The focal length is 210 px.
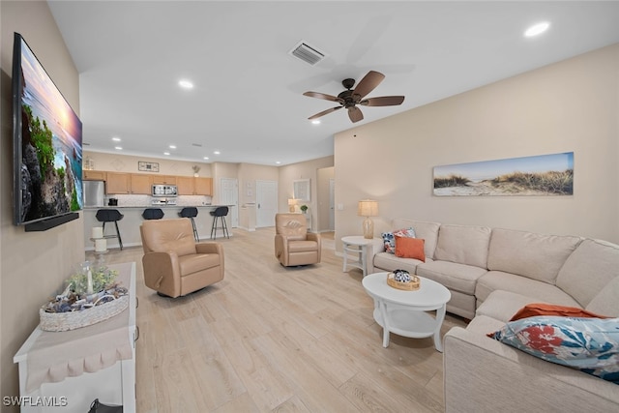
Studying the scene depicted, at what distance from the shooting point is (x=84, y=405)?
1.07m

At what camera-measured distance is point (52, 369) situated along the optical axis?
94cm

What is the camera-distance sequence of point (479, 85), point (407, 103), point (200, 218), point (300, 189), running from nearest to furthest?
point (479, 85)
point (407, 103)
point (200, 218)
point (300, 189)

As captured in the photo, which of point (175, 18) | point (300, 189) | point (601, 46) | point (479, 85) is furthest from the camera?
point (300, 189)

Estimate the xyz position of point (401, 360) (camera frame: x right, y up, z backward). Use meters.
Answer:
(0.73, -1.22, -1.70)

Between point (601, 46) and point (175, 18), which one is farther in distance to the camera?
point (601, 46)

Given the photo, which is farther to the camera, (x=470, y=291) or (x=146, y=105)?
(x=146, y=105)

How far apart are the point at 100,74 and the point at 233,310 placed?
308cm

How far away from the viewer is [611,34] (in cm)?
186

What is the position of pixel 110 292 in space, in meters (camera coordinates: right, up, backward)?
(-1.26, -0.55, -1.36)

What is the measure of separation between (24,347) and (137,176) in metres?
7.42

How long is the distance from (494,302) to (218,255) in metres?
3.04

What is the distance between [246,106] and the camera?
3.28 metres

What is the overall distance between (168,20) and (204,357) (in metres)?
2.71

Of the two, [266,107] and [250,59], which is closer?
[250,59]

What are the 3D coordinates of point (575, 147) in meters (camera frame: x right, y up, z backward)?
(2.69, 0.60, -2.17)

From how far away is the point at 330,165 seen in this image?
276 inches

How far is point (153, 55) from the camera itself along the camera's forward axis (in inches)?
83.3

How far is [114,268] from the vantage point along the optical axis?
83.6 inches

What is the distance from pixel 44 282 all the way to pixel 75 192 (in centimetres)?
79

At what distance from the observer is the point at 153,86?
8.83 feet

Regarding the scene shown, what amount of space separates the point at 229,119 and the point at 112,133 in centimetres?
287

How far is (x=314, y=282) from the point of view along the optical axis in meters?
3.23
